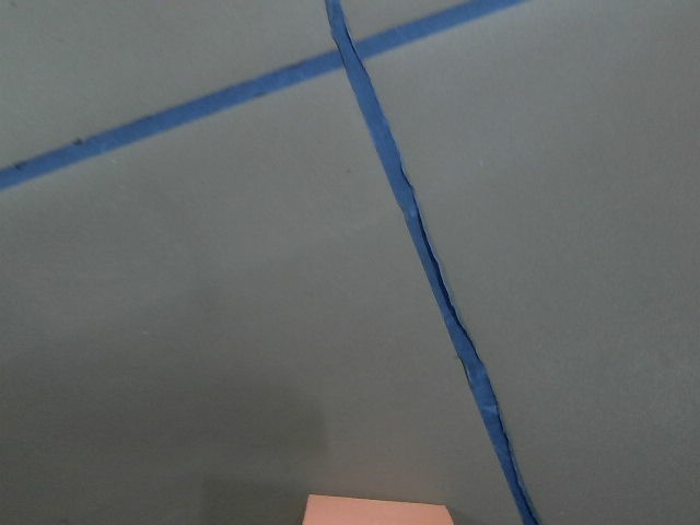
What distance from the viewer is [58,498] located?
0.733 ft

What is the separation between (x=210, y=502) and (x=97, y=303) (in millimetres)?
102

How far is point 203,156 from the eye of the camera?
237mm

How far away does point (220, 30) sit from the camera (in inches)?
9.54

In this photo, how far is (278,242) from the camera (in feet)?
0.77

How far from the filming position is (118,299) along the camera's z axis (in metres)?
0.23

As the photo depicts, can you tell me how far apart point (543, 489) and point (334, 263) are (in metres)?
0.14

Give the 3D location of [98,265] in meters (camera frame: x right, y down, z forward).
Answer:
(-0.115, 0.000, 0.232)

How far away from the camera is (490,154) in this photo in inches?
9.48

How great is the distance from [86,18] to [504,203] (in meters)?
0.22

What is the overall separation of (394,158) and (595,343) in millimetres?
127

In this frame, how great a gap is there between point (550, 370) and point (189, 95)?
0.21m

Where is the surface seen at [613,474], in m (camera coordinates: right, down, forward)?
(0.119, 0.095, 0.230)

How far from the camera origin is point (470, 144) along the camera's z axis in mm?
241

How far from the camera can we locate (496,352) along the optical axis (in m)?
0.23

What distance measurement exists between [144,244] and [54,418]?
0.09m

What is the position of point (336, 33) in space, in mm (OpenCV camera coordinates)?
(-7, -111, 243)

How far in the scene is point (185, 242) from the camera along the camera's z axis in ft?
0.77
